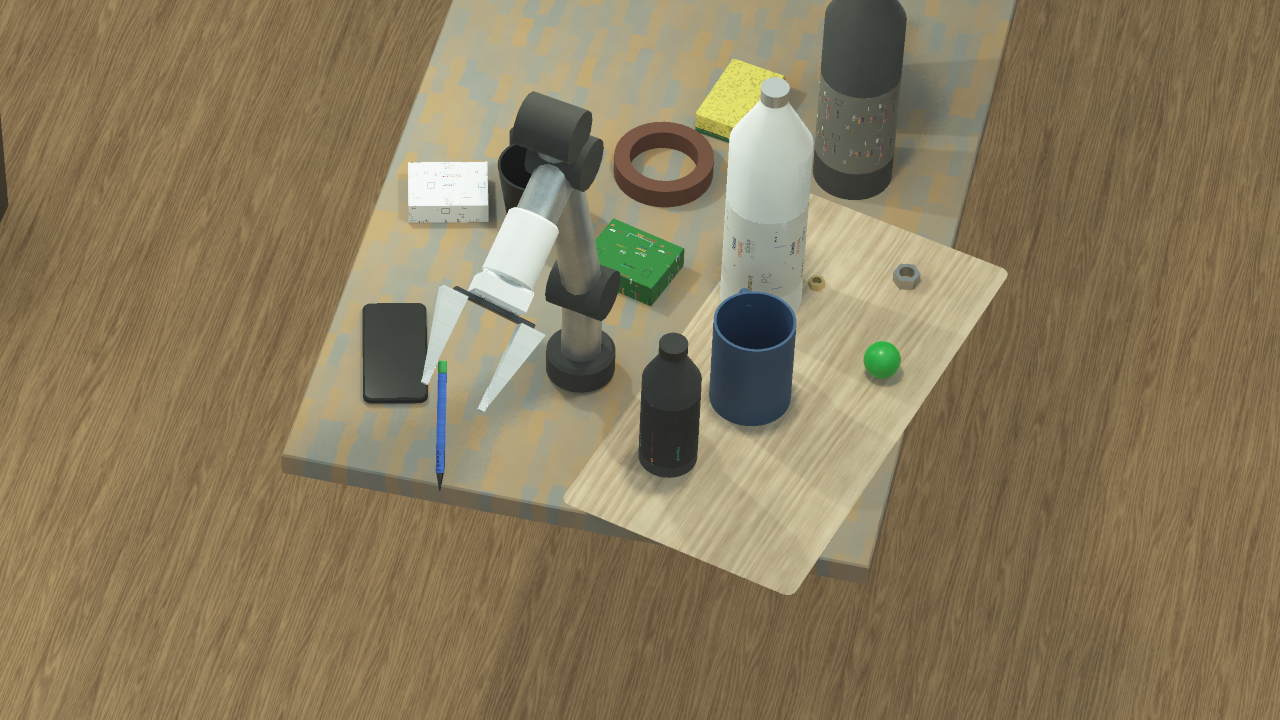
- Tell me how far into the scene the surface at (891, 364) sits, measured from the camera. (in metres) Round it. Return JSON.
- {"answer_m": 5.2}
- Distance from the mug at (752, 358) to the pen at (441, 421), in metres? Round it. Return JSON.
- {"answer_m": 0.4}
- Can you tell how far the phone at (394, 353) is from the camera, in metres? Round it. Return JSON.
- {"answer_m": 5.2}
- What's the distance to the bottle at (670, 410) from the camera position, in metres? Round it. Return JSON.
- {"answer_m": 5.1}
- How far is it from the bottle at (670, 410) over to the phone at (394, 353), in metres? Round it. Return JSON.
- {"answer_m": 0.3}
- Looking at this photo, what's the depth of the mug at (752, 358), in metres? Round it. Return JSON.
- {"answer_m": 5.1}
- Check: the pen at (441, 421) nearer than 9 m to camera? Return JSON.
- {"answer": true}
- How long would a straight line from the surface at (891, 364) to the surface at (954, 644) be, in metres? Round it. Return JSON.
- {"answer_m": 0.9}
